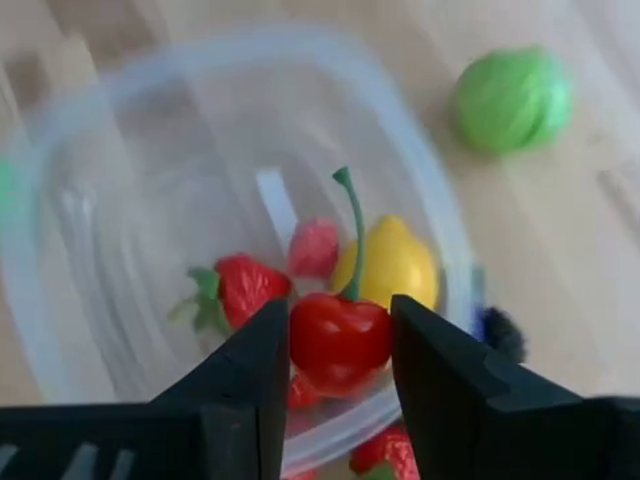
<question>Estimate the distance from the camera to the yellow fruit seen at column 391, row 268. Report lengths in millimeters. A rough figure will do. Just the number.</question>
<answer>171</answer>
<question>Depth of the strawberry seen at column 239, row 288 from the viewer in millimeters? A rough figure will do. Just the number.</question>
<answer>173</answer>
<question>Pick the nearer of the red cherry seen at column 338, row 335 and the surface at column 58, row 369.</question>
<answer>red cherry seen at column 338, row 335</answer>
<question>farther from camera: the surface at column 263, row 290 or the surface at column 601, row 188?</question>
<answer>surface at column 601, row 188</answer>
